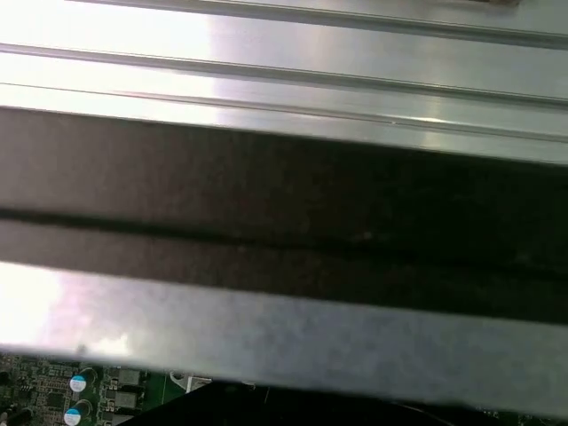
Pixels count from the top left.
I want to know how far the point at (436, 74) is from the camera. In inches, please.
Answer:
8.0 inches
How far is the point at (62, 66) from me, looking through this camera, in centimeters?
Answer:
20.5 centimeters
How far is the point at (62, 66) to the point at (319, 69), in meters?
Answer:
0.151 meters
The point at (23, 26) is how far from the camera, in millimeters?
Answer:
206 millimeters
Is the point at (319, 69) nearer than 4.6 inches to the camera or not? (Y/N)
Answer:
N
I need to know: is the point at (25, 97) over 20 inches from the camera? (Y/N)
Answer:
N
